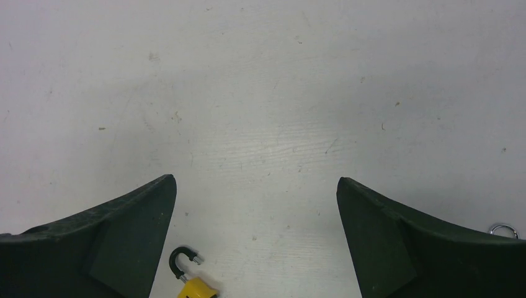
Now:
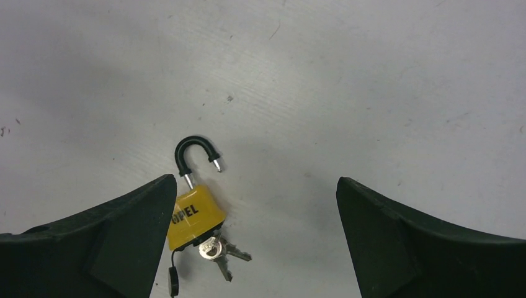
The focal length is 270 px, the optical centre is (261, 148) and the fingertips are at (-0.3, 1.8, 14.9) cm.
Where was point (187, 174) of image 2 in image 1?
[181, 275]
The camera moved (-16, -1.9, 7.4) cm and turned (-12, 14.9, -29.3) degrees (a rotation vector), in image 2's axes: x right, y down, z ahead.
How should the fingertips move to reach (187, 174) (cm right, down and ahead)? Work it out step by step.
Match in image 1: (181, 275)
Lens distortion: small
Corrected for the turn = (181, 275) rotated by (12, -14.9, 29.3) degrees = (62, 150)
Shift in x = 62 − 187 = -125 px
Pixels from centre = 62 − 261 = -199 px
Depth = (focal length × move right − pixels from centre × move ahead) ÷ shift = (270 × (-16) − (-199) × 7.4) ÷ (-125) = (-4320 − (-1472.6)) ÷ (-125) = -2847.4 ÷ (-125) = 22.8 cm
Right of the camera = (x − centre x) × depth ÷ focal length = (187 − 261) × 22.8 ÷ 270 = -6.2 cm
Down from the camera = (y − centre y) × depth ÷ focal length = (174 − 148) × 22.8 ÷ 270 = 2.2 cm
From the fingertips = (right, down, depth) − fingertips = (-6.2, 2.2, 22.8) − (-0.3, 1.8, 14.9) = (-5.9, 0.4, 7.9) cm
If I closed now, would that point be between the fingertips? no
